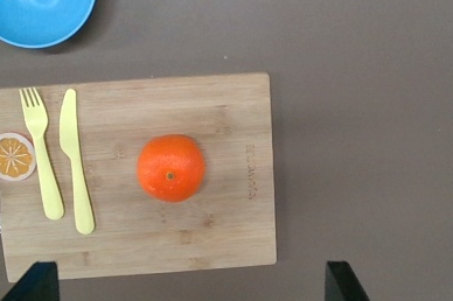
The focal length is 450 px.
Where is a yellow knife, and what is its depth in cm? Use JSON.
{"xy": [69, 116], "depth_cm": 51.9}
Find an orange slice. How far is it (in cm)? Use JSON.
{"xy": [12, 160], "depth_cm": 52.2}
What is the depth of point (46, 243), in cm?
54.2
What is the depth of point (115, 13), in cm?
51.9
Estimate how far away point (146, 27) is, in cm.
52.3
